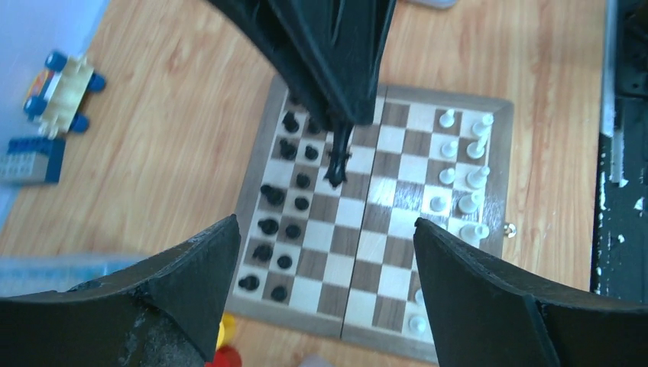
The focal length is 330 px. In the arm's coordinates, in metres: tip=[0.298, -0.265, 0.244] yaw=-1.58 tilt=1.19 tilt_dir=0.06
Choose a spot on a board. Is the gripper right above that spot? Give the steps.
Board: at (349, 282)
Spot straight below the gripper: (359, 259)
Offset right in the image ≈ -0.010 m
Offset up in the image ≈ -0.023 m
Image right, in the arm's axes = (cos(yaw), sin(yaw)) = (cos(-1.58), sin(-1.58)) = (-0.009, -1.000)
Image up, in the arm's axes = (-sin(yaw), cos(yaw)) = (1.000, -0.009)
Move = offset right * image right + offset up * image up = -0.010 * (-0.009, -1.000) + (-0.023) * (1.000, -0.009) = (-0.023, 0.010) m
Goal = tip + move = (0.298, -0.265) + (-0.023, 0.010) = (0.275, -0.255) m
Distance to move = sqrt((-0.023)^2 + 0.010^2) = 0.025 m
Lined up (within 0.02 m)? 0.025 >= 0.02, so no
